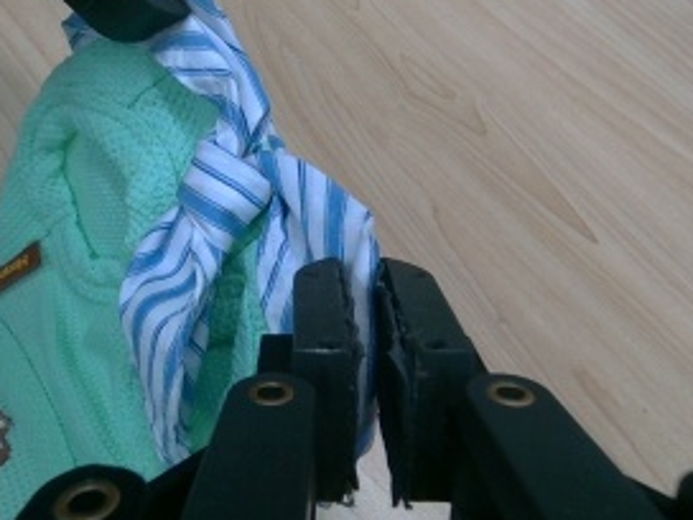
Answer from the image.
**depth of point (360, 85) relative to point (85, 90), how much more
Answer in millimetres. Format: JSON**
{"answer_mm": 137}

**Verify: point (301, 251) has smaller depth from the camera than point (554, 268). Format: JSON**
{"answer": true}

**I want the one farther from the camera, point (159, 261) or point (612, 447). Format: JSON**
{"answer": "point (612, 447)"}

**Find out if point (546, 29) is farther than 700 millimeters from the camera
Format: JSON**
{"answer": false}

